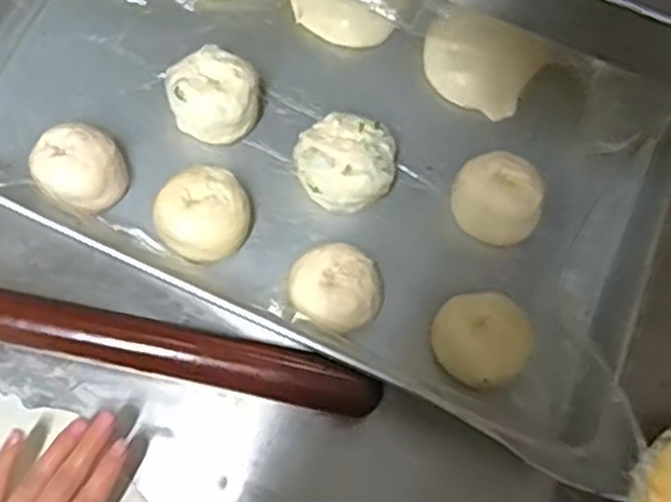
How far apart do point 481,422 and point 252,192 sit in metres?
0.259

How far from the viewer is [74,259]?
59.4 cm

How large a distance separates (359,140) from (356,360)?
0.579 feet

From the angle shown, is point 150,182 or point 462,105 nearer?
point 150,182

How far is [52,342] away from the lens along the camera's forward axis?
0.549m

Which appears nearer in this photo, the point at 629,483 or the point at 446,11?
the point at 629,483

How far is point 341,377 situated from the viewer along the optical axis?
580 mm

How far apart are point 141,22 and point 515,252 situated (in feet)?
1.282

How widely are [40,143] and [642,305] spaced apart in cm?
48.2

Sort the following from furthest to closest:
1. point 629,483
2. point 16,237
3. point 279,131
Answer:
point 279,131
point 16,237
point 629,483

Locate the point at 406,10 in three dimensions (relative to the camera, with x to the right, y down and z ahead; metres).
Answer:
(0.062, -0.214, 0.690)

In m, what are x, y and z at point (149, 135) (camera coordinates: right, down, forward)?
(-0.162, -0.102, 0.653)

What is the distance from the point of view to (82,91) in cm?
65.0

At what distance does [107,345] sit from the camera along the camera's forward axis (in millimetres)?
563

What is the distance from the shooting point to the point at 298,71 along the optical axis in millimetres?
695

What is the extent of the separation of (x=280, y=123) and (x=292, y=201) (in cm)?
7.8

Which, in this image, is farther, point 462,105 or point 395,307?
point 462,105

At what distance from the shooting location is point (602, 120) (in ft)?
2.213

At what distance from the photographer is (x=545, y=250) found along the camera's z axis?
63.3 centimetres

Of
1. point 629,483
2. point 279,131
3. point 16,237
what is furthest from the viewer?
point 279,131

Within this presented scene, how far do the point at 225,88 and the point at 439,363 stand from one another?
0.274 metres

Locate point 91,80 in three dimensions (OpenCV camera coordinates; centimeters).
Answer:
(-21.5, -15.2, 65.4)

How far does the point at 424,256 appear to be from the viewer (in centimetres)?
63.5
